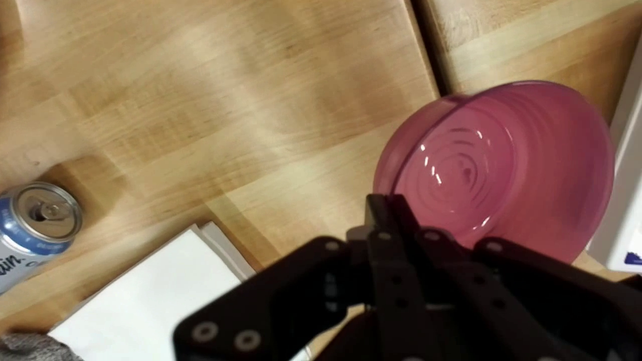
- depth to the point at (287,96): 29.7 centimetres
- distance the point at (287,96) to the point at (417,60): 10.7 centimetres
- depth reading for the point at (97,156): 31.0 centimetres
- camera depth of the point at (415,336): 7.4 centimetres
- camera depth of the point at (32,164): 31.1 centimetres
